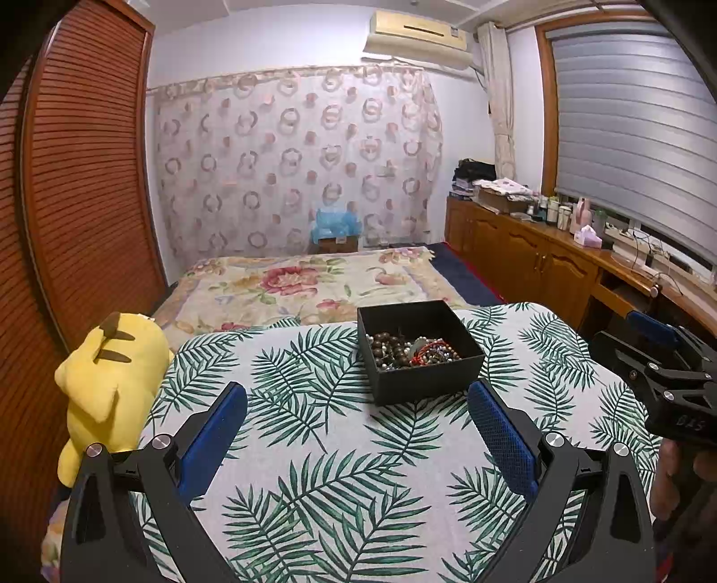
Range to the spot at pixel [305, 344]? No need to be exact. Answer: 39 cm
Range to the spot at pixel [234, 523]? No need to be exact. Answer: 17 cm
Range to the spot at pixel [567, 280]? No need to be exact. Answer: 112 cm
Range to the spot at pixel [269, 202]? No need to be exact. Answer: 192 cm
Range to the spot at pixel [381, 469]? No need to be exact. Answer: 23 cm
